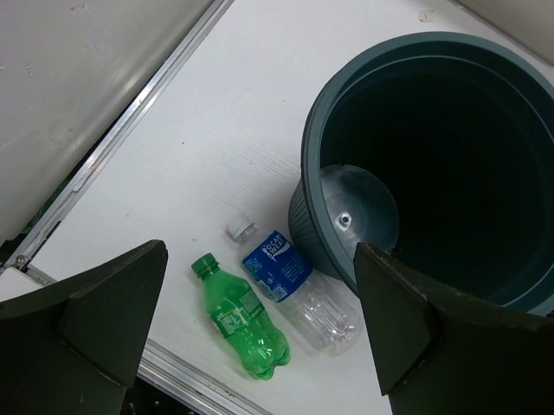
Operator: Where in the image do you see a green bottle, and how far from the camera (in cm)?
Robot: [243, 319], 38.8 centimeters
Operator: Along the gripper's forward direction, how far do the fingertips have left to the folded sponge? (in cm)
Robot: no folded sponge visible
